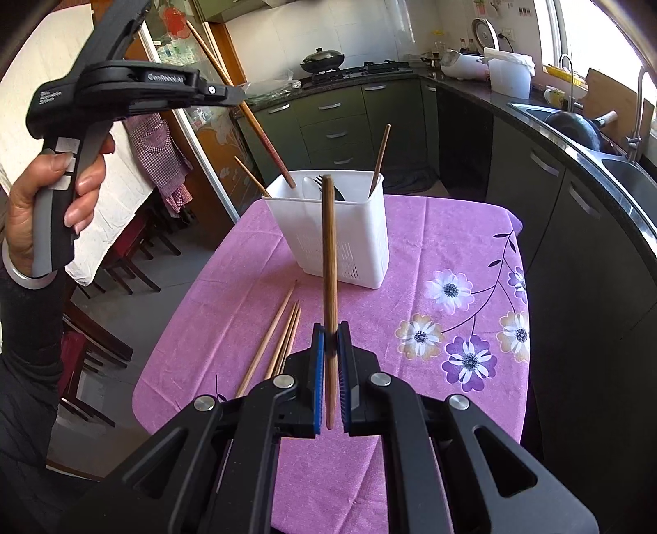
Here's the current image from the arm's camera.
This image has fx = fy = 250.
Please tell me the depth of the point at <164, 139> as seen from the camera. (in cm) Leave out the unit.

99.1

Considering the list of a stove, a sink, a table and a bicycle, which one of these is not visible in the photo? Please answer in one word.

Bicycle

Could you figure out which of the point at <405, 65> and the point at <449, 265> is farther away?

point at <405, 65>

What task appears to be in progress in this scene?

Chopsticks appear to be being picked up and placed into a white container.

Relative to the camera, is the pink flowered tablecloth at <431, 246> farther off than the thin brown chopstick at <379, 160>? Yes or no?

Yes.

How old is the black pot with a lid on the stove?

The age of the pot cannot be determined from the photo.

